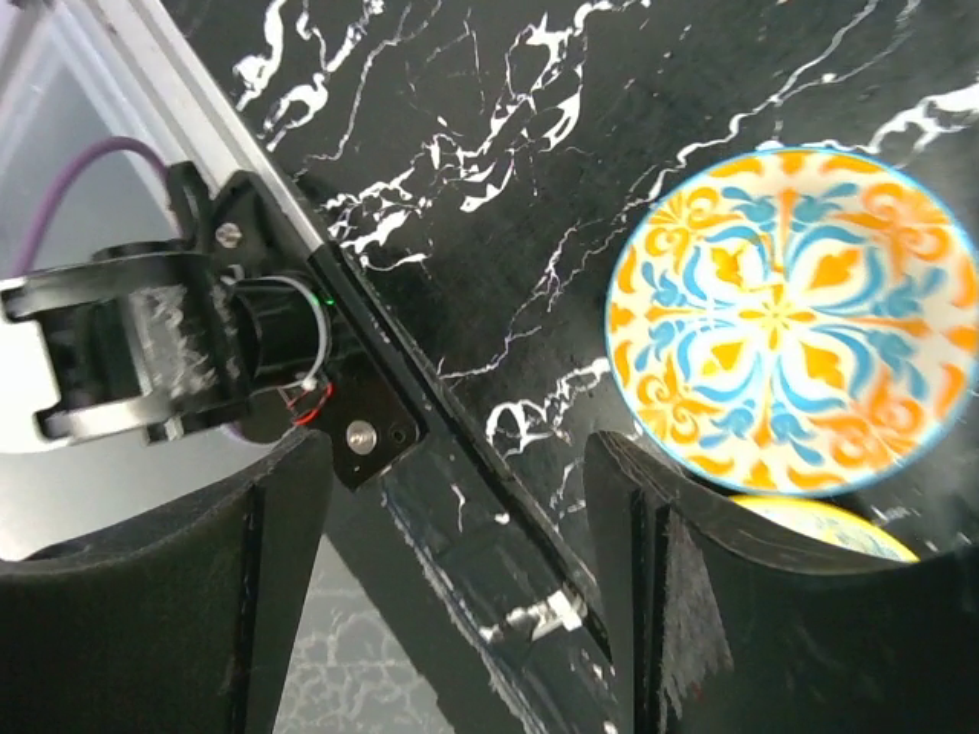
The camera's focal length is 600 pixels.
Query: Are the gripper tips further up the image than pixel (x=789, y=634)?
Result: Yes
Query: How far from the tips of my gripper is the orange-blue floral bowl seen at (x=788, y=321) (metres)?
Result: Roughly 0.167 m
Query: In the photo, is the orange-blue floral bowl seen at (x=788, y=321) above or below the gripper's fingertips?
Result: Above
